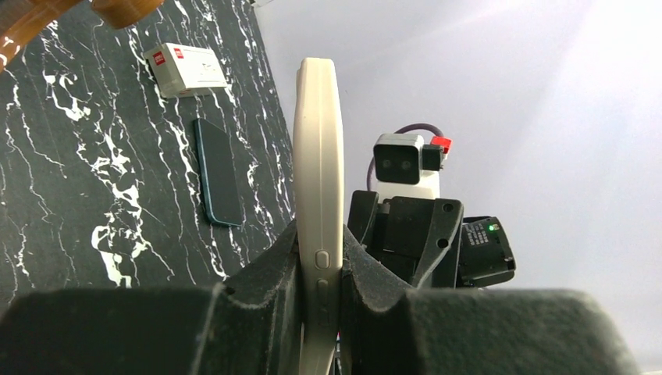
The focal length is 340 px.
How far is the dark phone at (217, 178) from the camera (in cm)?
47.3
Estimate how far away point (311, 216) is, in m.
0.087
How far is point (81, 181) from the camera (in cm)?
27.0
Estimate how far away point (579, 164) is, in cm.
66.1
